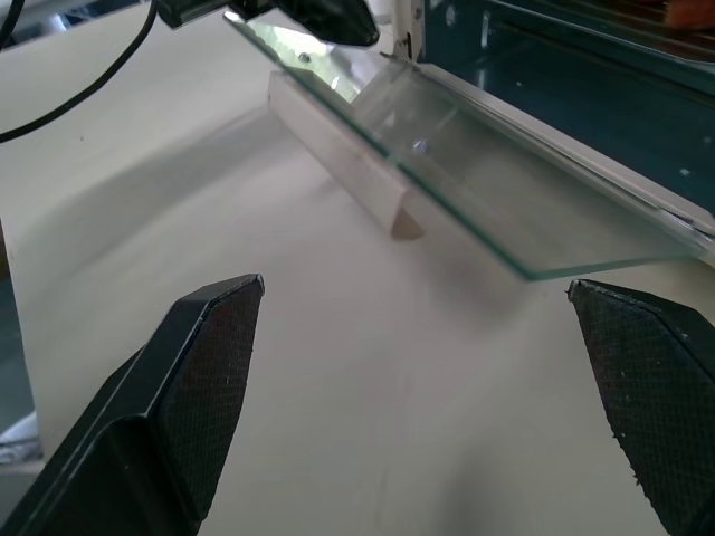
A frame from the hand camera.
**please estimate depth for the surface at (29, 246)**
about 33.0 centimeters

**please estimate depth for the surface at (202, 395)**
about 6.8 centimeters

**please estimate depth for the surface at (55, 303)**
about 28.6 centimeters

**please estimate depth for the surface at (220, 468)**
about 7.4 centimeters

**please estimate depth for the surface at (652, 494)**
about 7.1 centimeters

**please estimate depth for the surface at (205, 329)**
about 7.1 centimeters

